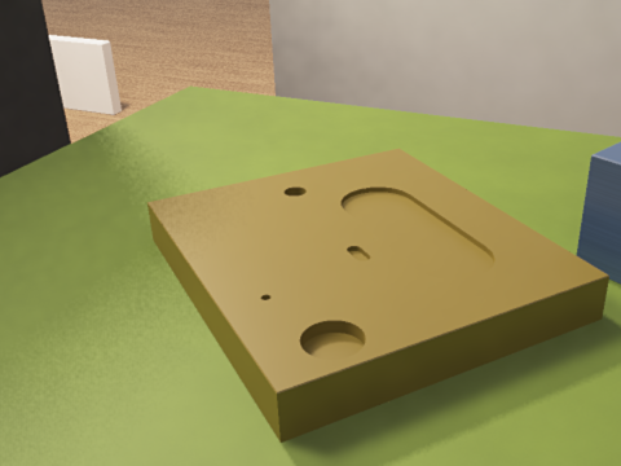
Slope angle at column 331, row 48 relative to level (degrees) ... 90
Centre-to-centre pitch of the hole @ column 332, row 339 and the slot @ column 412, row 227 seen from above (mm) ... 118
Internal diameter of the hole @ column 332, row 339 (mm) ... 30
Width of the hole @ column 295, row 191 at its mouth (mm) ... 15
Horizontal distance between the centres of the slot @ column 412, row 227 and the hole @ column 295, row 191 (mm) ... 90
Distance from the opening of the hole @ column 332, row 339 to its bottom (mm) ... 7
